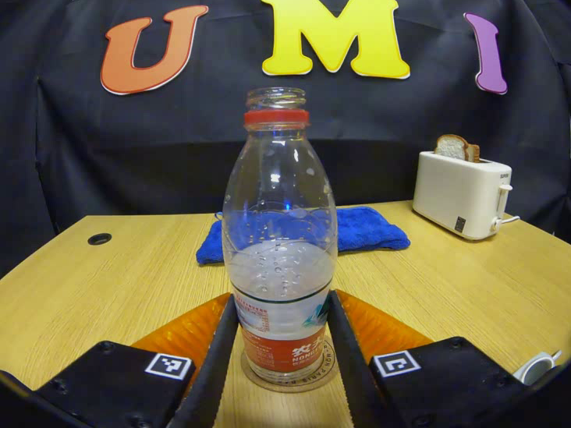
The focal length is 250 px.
The coaster @ [287, 383] has a depth from the camera of 14.6 cm.
The depth of the surface at [354, 366] is 7.9 cm.
The z-distance from the camera to the surface at [452, 105] is 44.4 cm.
Judging by eye, the surface at [434, 56] is 39.3 cm from the camera.
